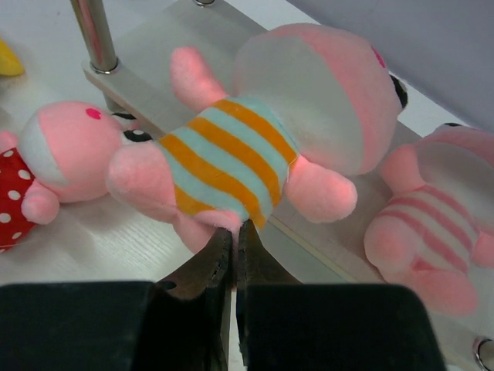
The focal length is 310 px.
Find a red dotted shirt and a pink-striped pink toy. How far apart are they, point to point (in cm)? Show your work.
Red dotted shirt: at (16, 177), depth: about 24.6 cm
Pink-striped pink toy: at (434, 228), depth: about 23.5 cm
Difference across the image: about 33.7 cm
Depth difference = 24.6 - 23.5 = 1.1 cm
Straight-line distance = sqrt(difference across the image^2 + depth difference^2) = sqrt(33.7^2 + 1.1^2) = 33.7 cm
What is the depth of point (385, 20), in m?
0.45
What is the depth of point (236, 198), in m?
0.14
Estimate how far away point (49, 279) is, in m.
0.28
